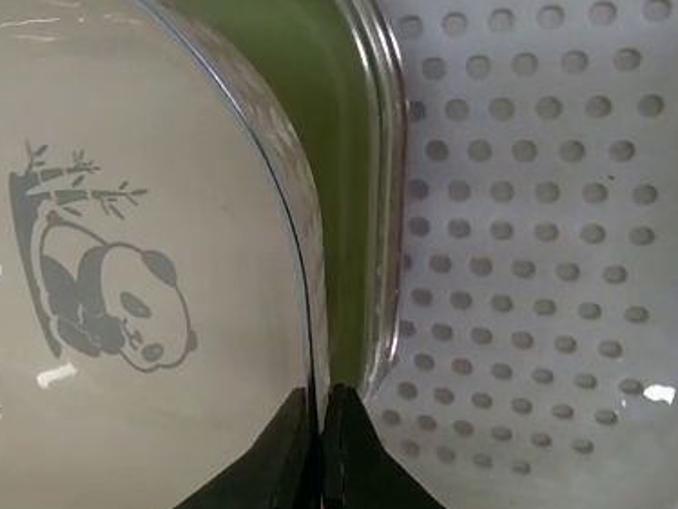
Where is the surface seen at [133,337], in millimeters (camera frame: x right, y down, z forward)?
(-54, 22, 188)

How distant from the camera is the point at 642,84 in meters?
0.167

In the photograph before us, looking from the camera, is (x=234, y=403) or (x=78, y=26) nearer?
(x=78, y=26)

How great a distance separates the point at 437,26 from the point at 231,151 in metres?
0.064

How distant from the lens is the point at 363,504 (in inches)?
3.26

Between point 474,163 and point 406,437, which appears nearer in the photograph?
point 474,163

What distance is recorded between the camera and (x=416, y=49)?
0.618 ft

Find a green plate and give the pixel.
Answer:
(316, 33)

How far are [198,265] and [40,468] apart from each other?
0.075m

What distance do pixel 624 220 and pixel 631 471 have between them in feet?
0.240

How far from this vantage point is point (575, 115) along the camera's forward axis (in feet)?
0.577

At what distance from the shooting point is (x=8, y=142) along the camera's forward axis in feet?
0.586

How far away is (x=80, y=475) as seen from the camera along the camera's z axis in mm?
190

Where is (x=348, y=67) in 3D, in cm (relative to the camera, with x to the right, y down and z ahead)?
(0.2, -4.1, 16.3)

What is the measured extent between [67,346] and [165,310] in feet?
0.114

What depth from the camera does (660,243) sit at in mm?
176

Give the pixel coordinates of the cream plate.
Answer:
(44, 270)

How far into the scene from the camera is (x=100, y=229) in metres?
0.180
